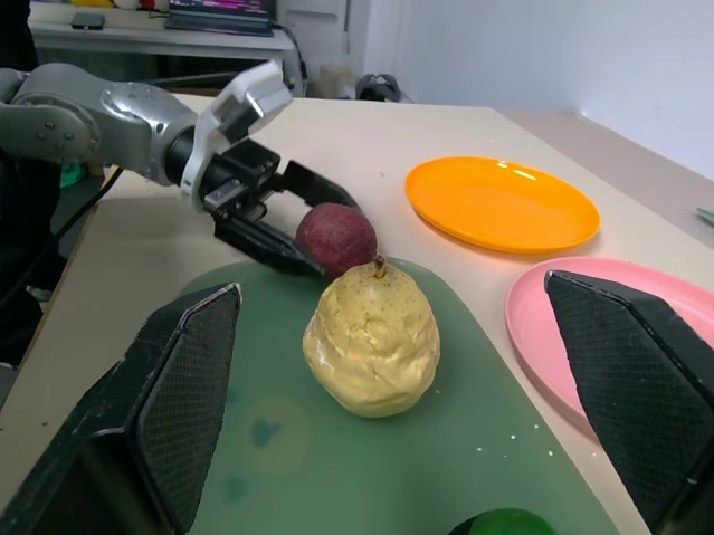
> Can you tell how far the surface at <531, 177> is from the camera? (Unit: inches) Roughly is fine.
Roughly 20 in from the viewpoint.
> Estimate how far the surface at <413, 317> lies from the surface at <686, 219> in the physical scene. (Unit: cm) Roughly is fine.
Around 45 cm, point to point.
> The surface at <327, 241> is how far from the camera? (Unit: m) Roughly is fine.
0.28 m, roughly.
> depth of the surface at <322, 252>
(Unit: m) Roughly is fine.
0.29 m from the camera.
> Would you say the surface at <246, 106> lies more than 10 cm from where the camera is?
Yes
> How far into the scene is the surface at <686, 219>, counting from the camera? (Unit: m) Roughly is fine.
That's 0.49 m.
